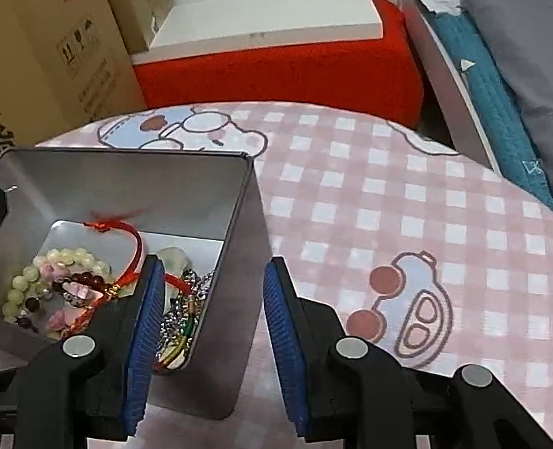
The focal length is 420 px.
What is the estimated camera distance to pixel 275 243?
22.2 cm

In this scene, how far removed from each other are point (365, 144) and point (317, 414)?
8.13 inches

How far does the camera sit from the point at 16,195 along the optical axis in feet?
0.673

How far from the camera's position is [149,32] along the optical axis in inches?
40.99

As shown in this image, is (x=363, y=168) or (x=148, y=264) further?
(x=363, y=168)

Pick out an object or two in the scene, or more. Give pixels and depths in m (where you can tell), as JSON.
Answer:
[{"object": "cardboard box", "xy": [9, 48], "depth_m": 0.599}, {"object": "red cord", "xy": [139, 252]}]

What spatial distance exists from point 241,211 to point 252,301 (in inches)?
1.82

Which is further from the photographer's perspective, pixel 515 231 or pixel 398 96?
pixel 398 96

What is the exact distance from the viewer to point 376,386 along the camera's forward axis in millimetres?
74

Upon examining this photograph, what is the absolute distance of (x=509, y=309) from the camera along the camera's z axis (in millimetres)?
181

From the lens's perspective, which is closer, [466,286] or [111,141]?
[466,286]

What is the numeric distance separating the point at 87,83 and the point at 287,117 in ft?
2.266

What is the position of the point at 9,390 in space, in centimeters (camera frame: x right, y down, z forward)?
(-5.1, 3.6, 6.7)

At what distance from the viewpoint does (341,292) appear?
7.87 inches

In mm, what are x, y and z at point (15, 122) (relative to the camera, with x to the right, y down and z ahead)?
(-546, -203, 746)

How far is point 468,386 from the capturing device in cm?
7.4

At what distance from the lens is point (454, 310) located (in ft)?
0.611

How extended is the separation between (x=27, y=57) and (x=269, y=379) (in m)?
0.723
